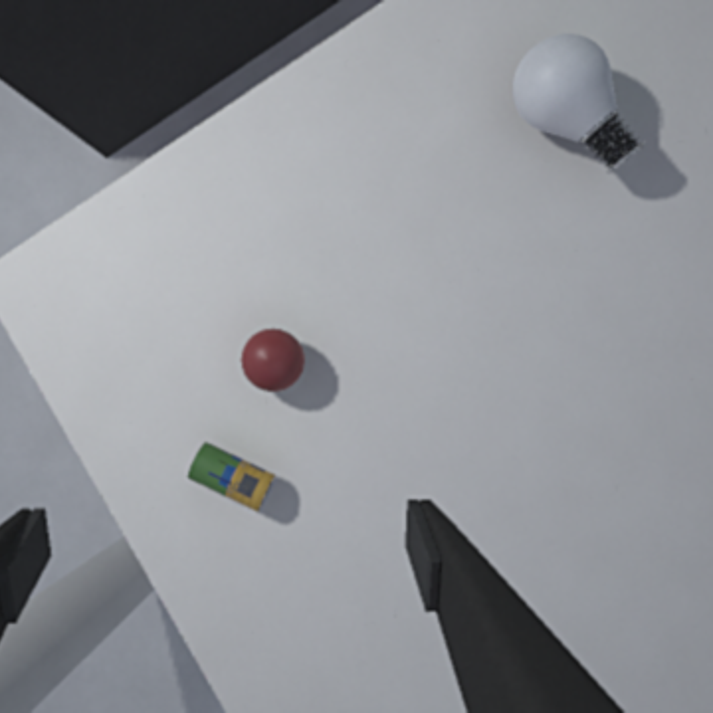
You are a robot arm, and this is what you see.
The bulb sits 0.350 metres from the gripper's fingertips.
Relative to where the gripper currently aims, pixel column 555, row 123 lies 0.170 metres to the right and 0.074 metres up.
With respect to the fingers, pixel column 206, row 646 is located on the left.
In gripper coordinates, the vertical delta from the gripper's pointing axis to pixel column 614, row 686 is 0.253 metres down.
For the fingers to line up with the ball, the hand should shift 0.006 metres to the right.
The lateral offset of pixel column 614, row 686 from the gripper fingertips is 0.214 metres to the right.
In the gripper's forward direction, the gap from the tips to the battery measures 0.272 metres.
